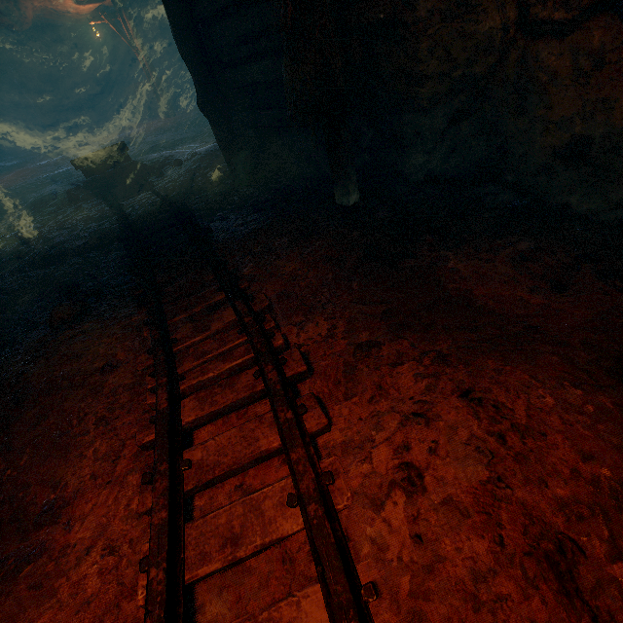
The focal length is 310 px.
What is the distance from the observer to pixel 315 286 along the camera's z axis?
2922 mm

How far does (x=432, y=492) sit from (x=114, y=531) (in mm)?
1676

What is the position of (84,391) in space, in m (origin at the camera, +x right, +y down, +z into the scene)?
(-1.74, 0.62, 2.39)

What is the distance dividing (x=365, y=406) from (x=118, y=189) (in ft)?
25.5

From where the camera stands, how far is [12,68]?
1820cm

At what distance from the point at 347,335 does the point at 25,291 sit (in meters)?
4.40

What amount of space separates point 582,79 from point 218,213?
13.9 ft

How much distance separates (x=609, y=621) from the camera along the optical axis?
3.38ft

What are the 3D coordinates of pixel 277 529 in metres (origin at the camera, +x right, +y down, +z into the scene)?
(-0.15, 1.00, 1.43)

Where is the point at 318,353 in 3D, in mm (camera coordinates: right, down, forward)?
(55, 320, 2355)

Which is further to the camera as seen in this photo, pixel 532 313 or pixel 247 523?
pixel 532 313

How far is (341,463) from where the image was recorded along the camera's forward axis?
162 centimetres

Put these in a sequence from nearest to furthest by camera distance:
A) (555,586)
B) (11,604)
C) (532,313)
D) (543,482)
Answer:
(555,586) → (543,482) → (11,604) → (532,313)

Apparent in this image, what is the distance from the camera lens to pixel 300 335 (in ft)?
8.25

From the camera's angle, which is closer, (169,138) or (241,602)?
(241,602)

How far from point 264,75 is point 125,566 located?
505 centimetres

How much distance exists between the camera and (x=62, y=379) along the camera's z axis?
2527mm

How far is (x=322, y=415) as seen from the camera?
1.79 m

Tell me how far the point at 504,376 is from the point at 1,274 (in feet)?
21.9

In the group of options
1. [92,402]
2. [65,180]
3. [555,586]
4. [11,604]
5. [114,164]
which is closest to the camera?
[555,586]

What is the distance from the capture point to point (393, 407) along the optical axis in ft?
5.71

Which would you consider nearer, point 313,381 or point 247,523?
point 247,523

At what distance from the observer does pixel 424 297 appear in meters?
2.53
